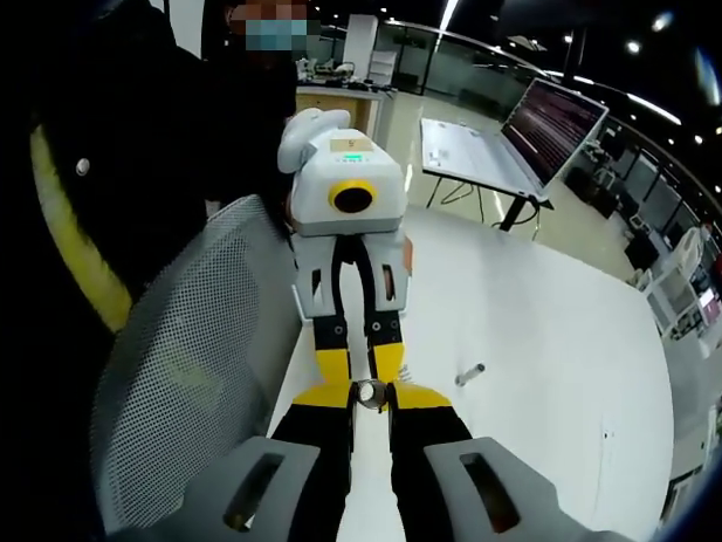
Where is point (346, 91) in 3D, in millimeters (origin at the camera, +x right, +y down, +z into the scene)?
(-121, -1427, 1598)

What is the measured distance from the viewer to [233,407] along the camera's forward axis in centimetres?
22.4

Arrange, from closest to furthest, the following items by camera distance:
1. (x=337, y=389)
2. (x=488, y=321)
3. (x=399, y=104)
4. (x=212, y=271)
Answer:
(x=337, y=389) < (x=212, y=271) < (x=488, y=321) < (x=399, y=104)

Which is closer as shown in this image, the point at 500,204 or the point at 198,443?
the point at 198,443

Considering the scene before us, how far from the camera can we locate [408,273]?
179 mm

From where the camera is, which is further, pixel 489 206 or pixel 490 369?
pixel 489 206

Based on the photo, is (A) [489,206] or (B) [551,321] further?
(A) [489,206]

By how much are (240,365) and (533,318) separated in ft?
1.55

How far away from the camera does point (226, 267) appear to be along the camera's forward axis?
9.05 inches

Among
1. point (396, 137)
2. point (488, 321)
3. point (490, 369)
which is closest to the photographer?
point (490, 369)

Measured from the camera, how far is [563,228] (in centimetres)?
224.1

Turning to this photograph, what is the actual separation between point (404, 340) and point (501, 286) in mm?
233

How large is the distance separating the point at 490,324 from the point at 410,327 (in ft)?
0.47

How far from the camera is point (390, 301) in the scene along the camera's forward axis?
16.9 cm

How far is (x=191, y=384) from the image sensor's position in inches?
6.98

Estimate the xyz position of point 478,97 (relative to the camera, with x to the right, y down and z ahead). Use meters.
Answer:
(2.591, -3.919, 4.103)

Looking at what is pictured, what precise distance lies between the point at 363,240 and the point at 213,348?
7.21 inches

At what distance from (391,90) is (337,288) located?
2268mm

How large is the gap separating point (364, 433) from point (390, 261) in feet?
0.68

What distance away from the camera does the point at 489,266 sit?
0.45 metres

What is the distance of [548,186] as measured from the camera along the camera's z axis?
0.35m

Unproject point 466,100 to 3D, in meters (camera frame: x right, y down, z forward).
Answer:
(2.350, -3.895, 4.262)

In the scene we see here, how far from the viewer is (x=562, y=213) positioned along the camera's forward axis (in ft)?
8.27
